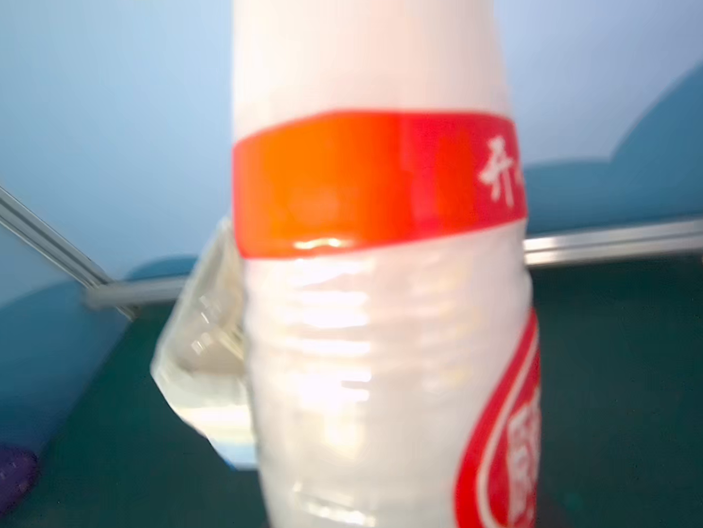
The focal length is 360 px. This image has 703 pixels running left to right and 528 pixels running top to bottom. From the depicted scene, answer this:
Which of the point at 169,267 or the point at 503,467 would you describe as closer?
the point at 503,467

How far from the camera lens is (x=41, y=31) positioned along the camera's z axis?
19.30 inches

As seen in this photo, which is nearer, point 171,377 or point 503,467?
point 503,467

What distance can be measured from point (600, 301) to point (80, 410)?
0.96 m

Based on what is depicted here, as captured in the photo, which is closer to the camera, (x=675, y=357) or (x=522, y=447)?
(x=522, y=447)

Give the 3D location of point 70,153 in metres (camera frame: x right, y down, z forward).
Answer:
(-0.428, -0.161, 0.628)

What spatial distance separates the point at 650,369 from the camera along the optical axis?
0.40 m

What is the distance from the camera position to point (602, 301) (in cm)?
47.4

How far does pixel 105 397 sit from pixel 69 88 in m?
0.53

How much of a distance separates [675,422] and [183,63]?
708 mm

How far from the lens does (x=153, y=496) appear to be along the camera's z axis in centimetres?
59.3

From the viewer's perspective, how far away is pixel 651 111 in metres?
0.36

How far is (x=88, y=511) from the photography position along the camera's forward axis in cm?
62.7

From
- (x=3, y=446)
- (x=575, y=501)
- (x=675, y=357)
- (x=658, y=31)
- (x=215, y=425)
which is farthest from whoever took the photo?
(x=3, y=446)

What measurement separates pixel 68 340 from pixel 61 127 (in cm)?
42.4

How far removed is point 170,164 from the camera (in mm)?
596

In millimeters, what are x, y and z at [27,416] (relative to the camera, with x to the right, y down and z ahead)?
(-579, 260, 752)

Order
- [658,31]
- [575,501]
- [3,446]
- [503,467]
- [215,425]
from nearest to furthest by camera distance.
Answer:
[503,467]
[215,425]
[658,31]
[575,501]
[3,446]

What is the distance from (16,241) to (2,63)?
354 mm

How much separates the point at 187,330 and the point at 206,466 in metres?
0.37

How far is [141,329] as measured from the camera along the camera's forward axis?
878 mm

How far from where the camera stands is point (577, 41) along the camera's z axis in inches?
13.35

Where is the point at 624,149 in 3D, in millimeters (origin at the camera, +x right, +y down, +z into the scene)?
(347, -136, 404)
